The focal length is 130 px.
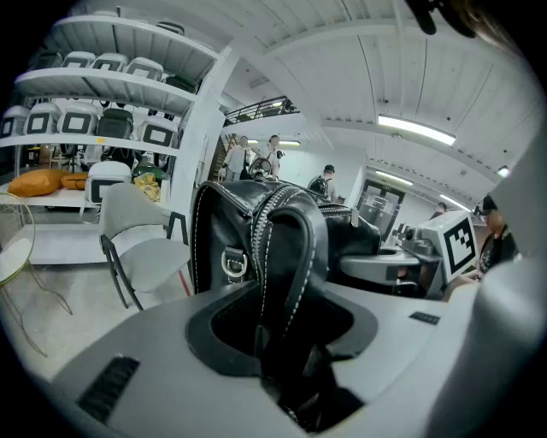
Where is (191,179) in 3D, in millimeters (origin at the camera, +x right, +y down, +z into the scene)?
(-937, -454, 1278)

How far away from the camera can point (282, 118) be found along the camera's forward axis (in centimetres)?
383.1

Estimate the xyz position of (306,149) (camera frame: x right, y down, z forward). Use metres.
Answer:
(1.101, -2.449, 4.115)

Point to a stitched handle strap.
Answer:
(314, 238)

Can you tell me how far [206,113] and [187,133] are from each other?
299 mm

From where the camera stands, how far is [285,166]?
180.37 inches

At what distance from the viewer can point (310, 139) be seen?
3982mm

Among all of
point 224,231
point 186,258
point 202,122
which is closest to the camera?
point 224,231

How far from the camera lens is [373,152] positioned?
10.116ft

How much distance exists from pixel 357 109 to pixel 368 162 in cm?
236.8

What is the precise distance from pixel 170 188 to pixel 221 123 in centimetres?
336.5

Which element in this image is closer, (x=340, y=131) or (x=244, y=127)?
(x=340, y=131)

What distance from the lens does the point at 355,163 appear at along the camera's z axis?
3.43 m

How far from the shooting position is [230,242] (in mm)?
116

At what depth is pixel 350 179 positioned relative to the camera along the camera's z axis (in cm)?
358.9

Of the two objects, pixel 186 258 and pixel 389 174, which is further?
pixel 389 174

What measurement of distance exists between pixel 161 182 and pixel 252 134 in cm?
520.7

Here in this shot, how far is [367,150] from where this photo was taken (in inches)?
124.00
